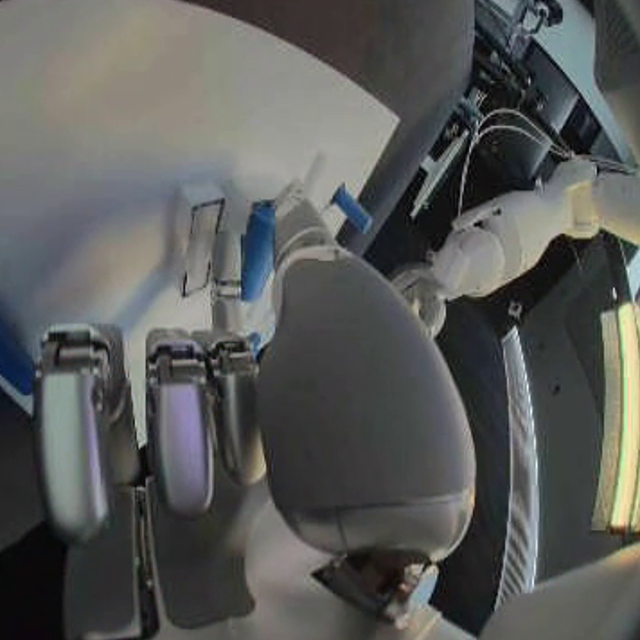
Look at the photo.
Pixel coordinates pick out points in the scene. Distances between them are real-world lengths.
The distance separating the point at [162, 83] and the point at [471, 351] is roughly 95.5 inches.
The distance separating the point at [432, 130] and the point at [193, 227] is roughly 22.6 inches.
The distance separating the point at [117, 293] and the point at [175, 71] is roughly 3.7 inches.
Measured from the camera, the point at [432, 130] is 18.3 inches away.
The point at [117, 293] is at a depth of 3.9 inches.
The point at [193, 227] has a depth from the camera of 4.1 inches.
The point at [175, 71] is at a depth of 2.3 inches.
